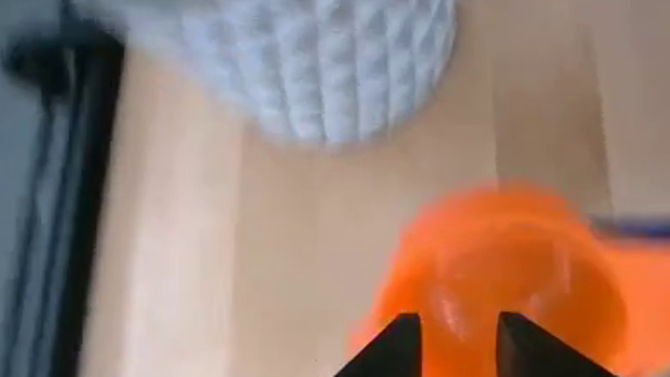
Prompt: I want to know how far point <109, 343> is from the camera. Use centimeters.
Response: 32.1 cm

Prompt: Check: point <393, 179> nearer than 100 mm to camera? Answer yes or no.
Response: No

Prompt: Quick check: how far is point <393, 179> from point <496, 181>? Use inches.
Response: 2.0 in

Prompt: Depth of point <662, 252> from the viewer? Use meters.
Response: 0.152 m

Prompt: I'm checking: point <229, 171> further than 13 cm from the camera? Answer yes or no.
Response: Yes

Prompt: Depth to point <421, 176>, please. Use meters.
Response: 0.270 m

